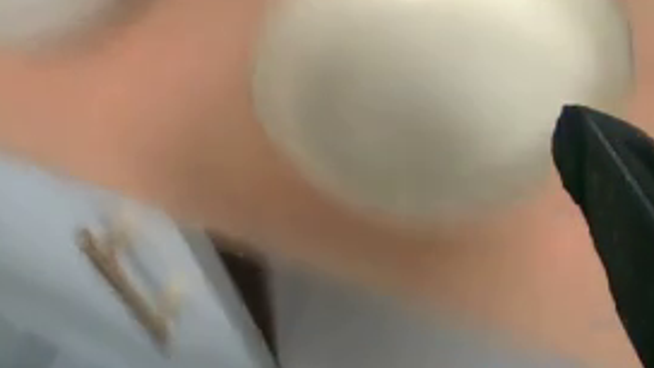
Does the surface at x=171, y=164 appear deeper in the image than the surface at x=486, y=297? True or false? True.
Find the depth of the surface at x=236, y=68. 35.7 centimeters.
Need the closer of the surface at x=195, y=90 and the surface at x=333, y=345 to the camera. The surface at x=195, y=90.
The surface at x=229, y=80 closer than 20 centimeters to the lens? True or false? False.
